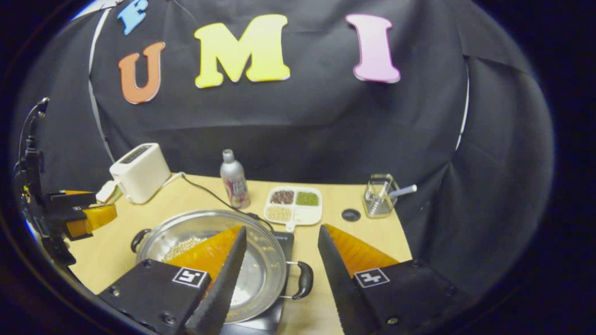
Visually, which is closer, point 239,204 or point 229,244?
point 229,244

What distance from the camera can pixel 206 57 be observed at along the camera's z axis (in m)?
0.496

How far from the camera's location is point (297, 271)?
33.2cm

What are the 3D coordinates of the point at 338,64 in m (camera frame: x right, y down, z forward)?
(0.144, -0.381, 0.505)

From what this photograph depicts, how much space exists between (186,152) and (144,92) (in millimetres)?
402

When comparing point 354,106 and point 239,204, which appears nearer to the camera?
point 239,204

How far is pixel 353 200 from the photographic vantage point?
0.522 meters

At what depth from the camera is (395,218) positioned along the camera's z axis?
1.428ft

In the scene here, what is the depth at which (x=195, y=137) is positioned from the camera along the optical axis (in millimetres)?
668

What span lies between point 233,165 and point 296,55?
450 mm

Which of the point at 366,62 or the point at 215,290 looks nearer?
the point at 215,290

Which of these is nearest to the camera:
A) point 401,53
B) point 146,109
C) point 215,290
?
point 215,290

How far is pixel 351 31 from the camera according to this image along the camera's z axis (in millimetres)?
431

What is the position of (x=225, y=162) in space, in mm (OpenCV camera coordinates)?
(-184, -14, 441)

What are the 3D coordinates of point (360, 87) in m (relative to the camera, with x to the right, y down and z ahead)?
(0.217, -0.301, 0.536)

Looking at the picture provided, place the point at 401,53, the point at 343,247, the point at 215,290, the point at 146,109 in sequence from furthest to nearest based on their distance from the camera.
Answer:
the point at 146,109
the point at 401,53
the point at 343,247
the point at 215,290

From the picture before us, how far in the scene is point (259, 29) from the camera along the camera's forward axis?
0.449 metres

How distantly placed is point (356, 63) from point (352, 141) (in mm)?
321

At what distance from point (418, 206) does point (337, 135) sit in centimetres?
57.9

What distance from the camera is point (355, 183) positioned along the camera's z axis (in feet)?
2.439

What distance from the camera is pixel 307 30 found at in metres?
0.449

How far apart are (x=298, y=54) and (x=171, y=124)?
0.613 metres

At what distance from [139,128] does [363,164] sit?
1063mm
